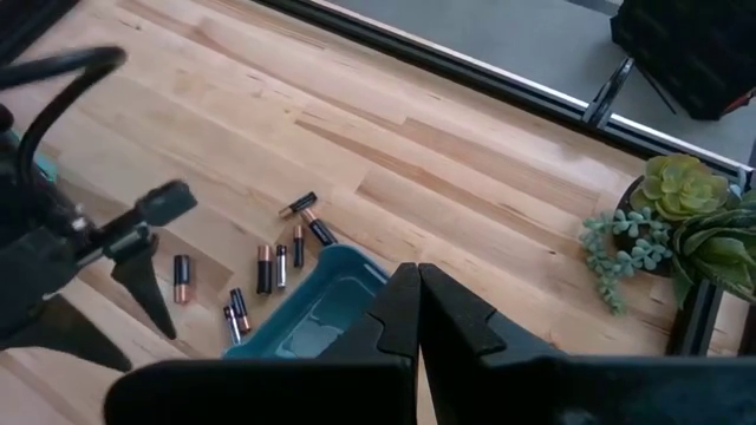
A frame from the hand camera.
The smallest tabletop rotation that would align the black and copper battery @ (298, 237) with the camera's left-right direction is 85 degrees.
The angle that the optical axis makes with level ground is 68 degrees.
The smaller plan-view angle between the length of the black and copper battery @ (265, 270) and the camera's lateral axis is 87 degrees.
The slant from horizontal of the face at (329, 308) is 10 degrees.
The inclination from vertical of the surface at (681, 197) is 74 degrees.
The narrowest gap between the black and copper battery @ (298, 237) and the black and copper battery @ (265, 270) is 0.021m.
